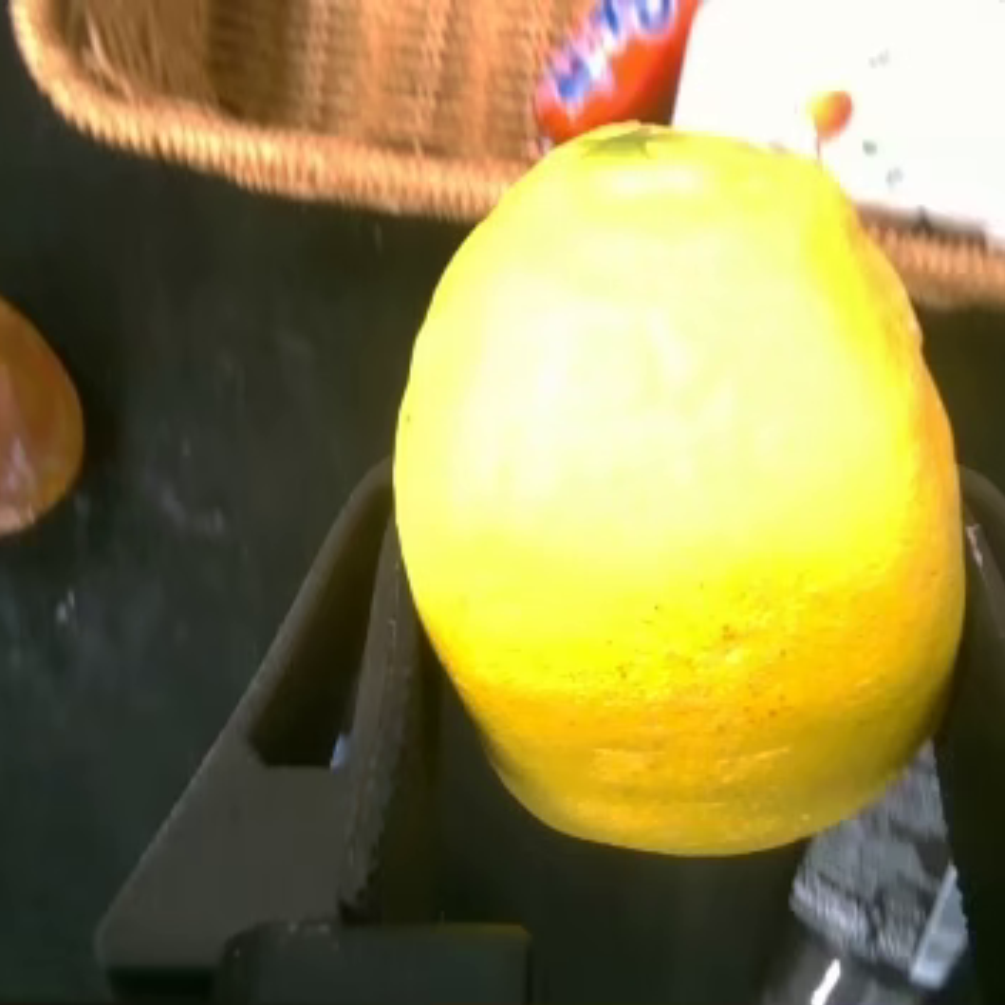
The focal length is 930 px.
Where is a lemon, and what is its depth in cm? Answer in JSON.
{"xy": [679, 488], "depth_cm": 8.3}
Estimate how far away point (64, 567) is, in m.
0.29
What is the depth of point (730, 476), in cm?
8.3
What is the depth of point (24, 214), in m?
0.27
